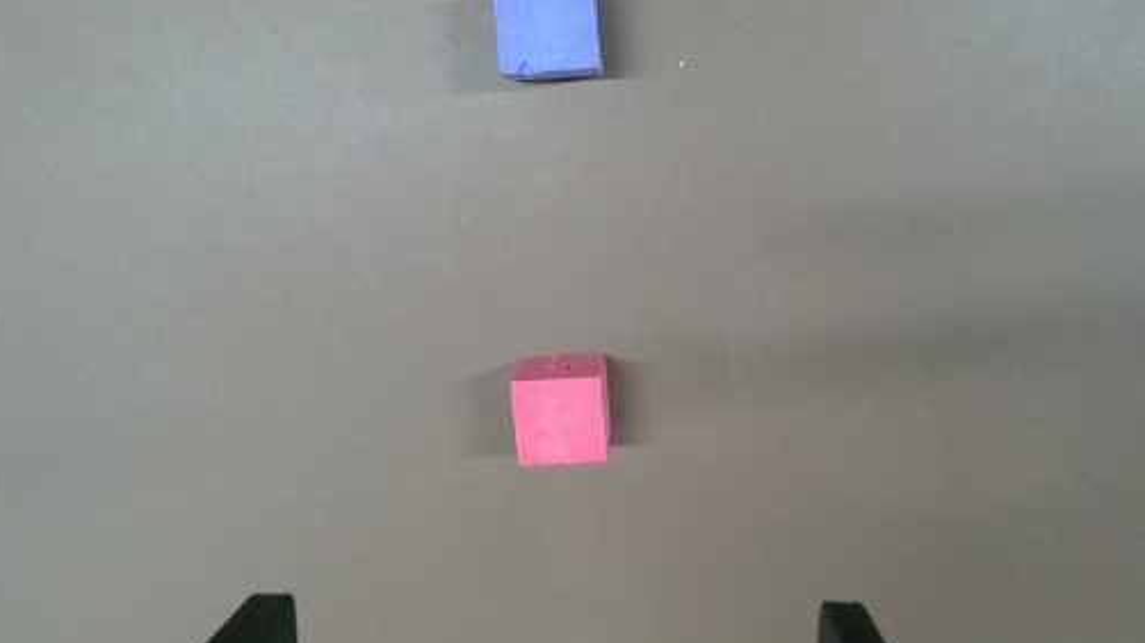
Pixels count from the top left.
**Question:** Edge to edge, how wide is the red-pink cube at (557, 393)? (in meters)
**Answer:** roughly 0.061 m

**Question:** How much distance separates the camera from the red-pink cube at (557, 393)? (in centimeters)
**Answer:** roughly 57.9 cm

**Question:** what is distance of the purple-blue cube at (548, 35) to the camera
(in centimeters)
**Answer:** roughly 53.5 cm

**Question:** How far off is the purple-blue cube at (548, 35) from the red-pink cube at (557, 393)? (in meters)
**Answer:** roughly 0.225 m

